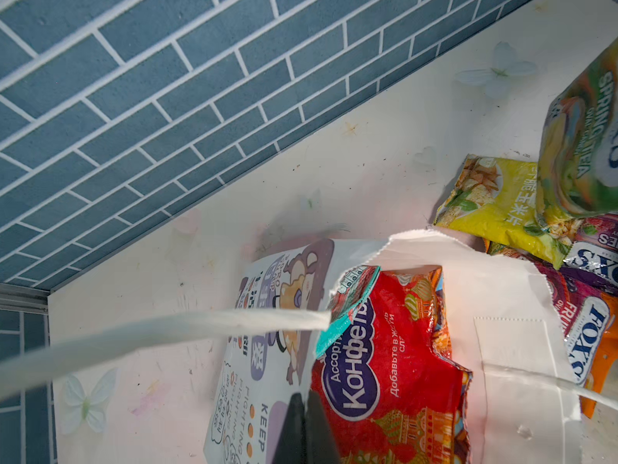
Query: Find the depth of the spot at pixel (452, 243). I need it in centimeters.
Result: 15.8
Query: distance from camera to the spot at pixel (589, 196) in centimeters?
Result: 19.8
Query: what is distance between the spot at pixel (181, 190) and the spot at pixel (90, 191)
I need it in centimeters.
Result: 13.4
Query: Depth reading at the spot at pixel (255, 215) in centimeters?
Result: 45.8
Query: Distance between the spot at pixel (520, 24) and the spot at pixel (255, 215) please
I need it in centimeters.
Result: 55.8
